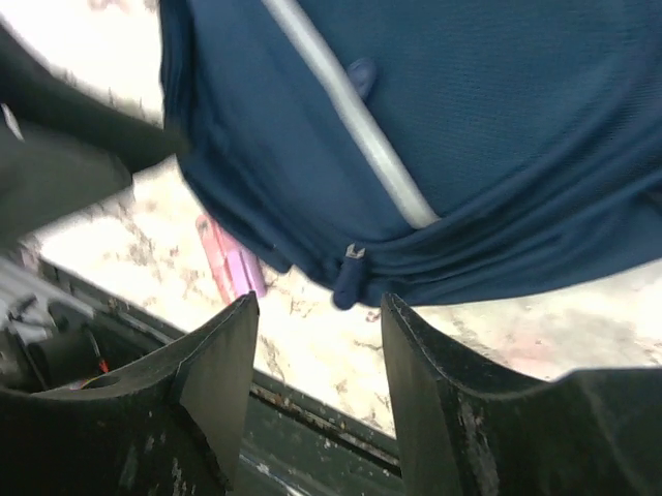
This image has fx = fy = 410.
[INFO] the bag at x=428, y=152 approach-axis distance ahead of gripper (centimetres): 6.5
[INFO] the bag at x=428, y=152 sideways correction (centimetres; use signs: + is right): 4.7
